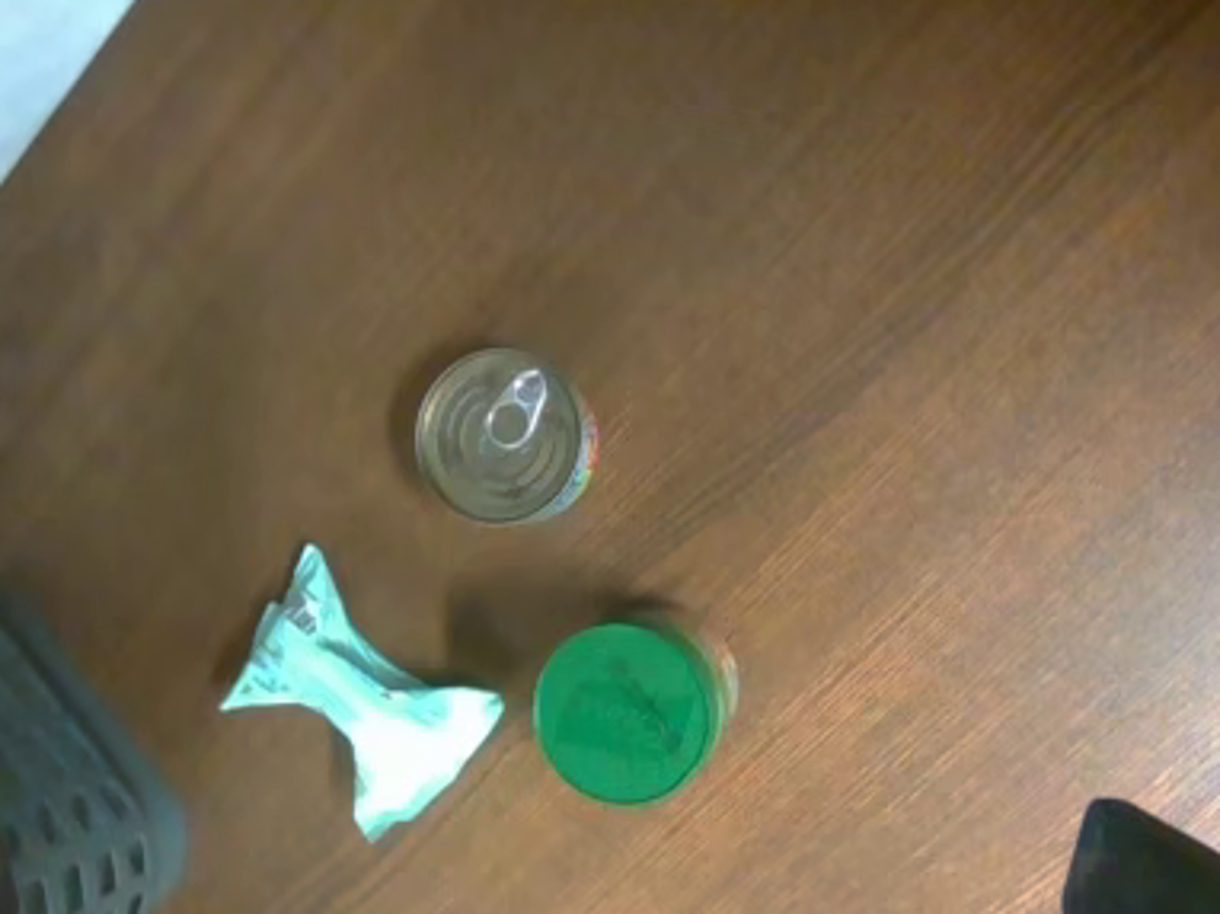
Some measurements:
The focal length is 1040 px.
1. Is the green lid narrow enough to fit between fingers that open to 9 centimeters? Return JSON.
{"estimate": true}
2. If the green lid were slid to the container @ x=503, y=426, which way would it move in the image, down or up? Return JSON.
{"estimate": "up"}
3. From this view, does the container @ x=503, y=426 appear wider than 18 centimeters? Return JSON.
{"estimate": false}
